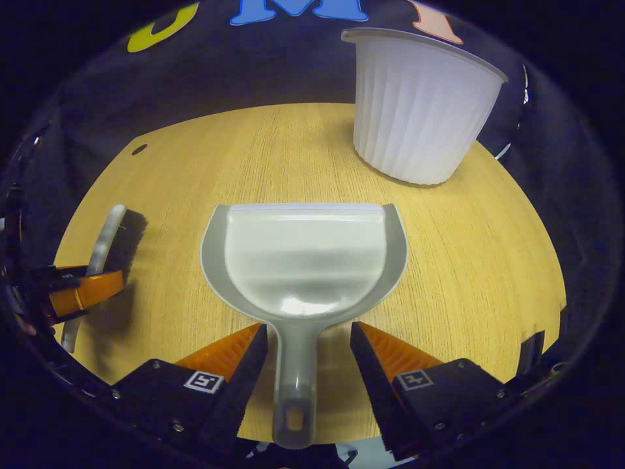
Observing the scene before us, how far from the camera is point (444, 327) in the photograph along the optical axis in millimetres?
165

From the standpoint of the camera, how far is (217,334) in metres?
0.166

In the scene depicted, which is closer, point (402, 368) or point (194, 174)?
point (402, 368)

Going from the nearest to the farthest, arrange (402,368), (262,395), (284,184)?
(402,368) < (262,395) < (284,184)

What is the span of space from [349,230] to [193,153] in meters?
0.350

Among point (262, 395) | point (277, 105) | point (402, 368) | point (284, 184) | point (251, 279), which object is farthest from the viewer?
point (277, 105)

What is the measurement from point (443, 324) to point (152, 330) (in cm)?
32.2

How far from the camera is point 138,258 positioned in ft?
0.694

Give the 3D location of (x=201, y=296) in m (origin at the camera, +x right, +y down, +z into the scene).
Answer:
(-0.117, 0.074, 0.188)

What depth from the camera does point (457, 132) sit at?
16.9 cm

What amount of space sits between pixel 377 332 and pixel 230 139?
42.8cm

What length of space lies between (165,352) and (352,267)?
234 mm

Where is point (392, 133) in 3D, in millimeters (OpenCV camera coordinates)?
(98, -141, 215)

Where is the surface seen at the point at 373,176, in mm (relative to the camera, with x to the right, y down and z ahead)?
(89, -97, 285)

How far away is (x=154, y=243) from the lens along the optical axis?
8.83 inches

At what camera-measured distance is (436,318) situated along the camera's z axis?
0.172 meters

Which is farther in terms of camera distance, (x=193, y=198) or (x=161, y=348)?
(x=193, y=198)

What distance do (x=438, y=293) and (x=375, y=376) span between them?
0.145 meters

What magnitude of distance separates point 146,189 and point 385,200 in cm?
40.8

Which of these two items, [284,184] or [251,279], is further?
[284,184]

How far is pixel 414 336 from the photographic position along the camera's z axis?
0.538ft

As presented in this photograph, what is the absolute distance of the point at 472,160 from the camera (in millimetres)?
329

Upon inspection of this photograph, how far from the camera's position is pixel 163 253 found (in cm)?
21.6
